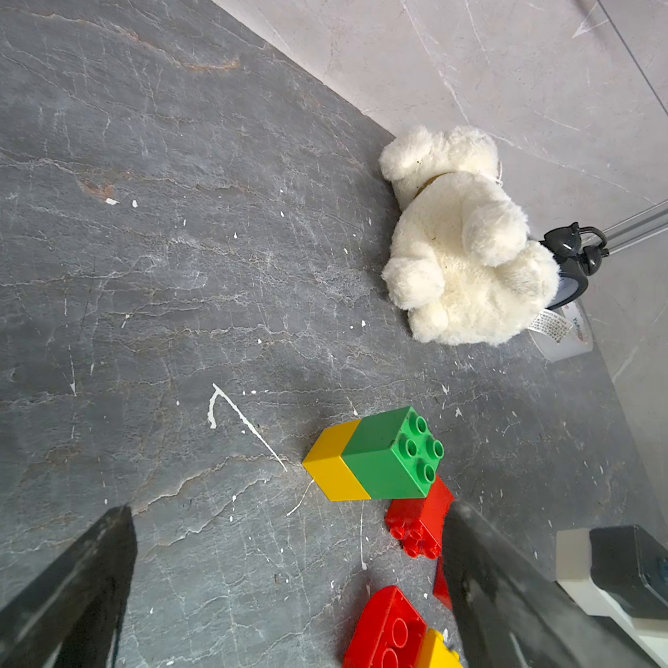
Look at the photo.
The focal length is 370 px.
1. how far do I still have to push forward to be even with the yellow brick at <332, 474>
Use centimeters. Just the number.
10.5
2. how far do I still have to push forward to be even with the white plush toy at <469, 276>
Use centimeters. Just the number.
25.9
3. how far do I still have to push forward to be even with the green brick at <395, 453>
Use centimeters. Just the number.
8.0
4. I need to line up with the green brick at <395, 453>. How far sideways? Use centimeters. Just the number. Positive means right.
+5.5
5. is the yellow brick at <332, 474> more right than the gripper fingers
yes
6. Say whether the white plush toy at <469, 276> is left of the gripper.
no
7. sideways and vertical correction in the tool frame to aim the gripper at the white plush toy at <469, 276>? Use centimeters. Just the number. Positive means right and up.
(+16.6, -3.4)
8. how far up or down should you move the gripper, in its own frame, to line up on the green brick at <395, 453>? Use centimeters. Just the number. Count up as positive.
-5.6
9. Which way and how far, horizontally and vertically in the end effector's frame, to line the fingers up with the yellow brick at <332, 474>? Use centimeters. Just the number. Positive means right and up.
(+2.7, -9.8)
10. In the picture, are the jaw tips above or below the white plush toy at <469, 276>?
below
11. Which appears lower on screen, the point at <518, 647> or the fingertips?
the point at <518, 647>
